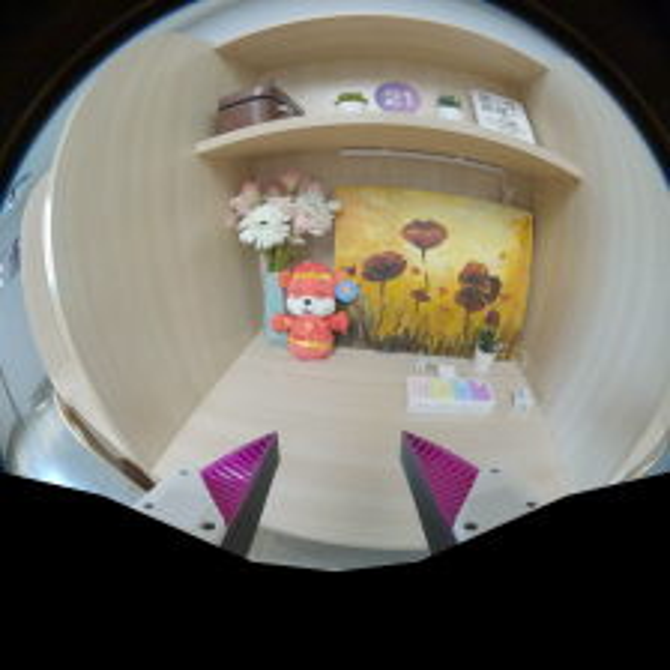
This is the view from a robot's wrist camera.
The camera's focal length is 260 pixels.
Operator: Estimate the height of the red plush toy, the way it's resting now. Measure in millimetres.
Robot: In this pose, the height of the red plush toy is 209mm.
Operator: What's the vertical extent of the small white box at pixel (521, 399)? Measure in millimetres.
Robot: As it sits, the small white box at pixel (521, 399) is 24mm tall.
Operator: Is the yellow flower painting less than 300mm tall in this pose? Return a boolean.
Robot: false
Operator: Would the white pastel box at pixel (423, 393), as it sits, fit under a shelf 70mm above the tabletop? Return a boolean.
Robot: true
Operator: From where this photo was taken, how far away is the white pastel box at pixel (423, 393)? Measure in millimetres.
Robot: The scene depth at the white pastel box at pixel (423, 393) is 469mm.
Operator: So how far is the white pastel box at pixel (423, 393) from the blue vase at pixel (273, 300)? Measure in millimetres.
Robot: The white pastel box at pixel (423, 393) and the blue vase at pixel (273, 300) sit about 398mm from each other.
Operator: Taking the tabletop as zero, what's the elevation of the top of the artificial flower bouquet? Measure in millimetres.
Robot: The top of the artificial flower bouquet is 412mm above the tabletop.
